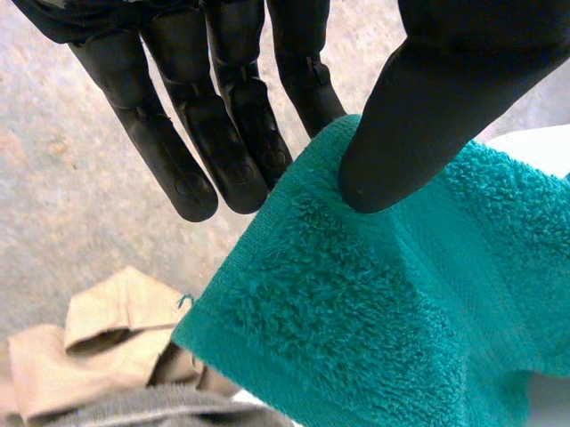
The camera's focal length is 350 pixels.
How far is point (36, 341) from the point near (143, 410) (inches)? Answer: 8.2
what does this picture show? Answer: a black robotic hand is over a teal towel, with a speckled surface and some tan and grey items below.
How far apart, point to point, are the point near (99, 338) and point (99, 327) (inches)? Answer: 0.6
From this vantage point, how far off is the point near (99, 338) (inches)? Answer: 16.0
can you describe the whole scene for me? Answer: a shiny black robot hand reaches in from the top, with its thumb against a fuzzy teal towel. behind it is a pale speckled surface, and a folded tan item and something grey and fuzzy sit at the bottom left.
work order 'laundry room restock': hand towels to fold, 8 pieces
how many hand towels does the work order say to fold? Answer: the work order says to fold 8 pieces.
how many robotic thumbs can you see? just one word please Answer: one
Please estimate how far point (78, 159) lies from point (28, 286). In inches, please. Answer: 7.9
